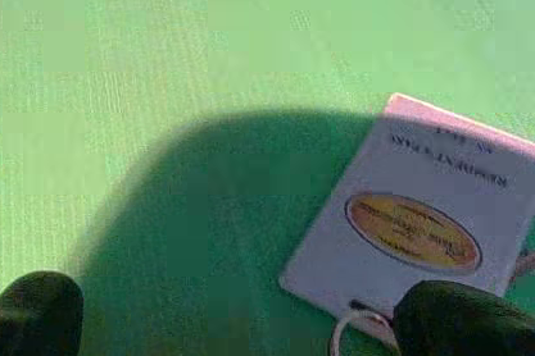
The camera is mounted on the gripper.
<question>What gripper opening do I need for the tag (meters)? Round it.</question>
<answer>0.05</answer>
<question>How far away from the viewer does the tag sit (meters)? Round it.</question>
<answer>0.14</answer>
